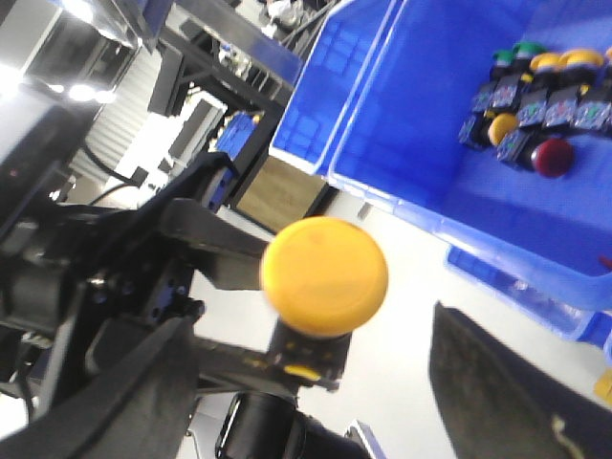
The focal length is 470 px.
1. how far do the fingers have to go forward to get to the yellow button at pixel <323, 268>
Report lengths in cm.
About 2.3 cm
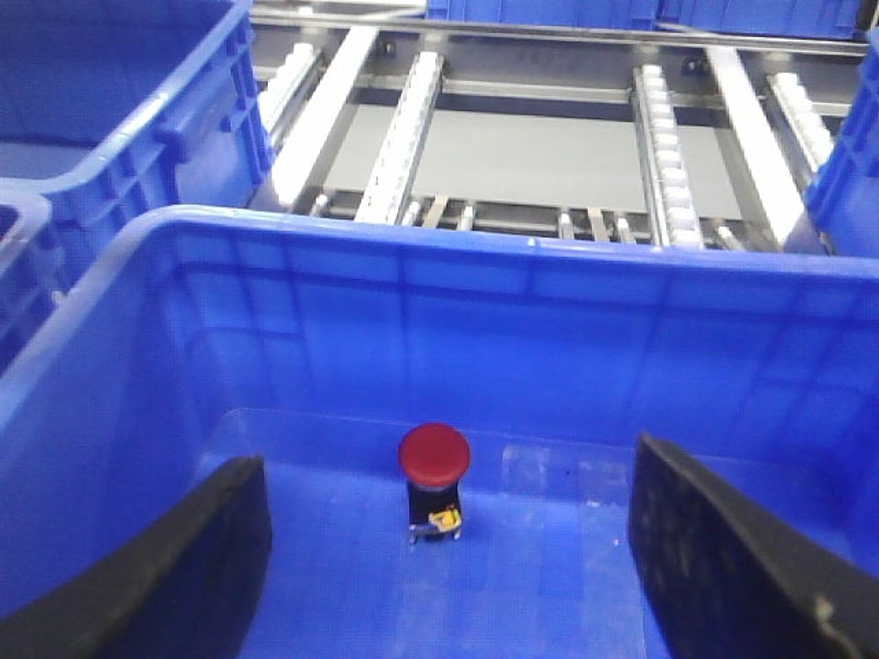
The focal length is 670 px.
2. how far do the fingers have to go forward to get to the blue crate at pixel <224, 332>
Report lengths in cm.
About 28.9 cm
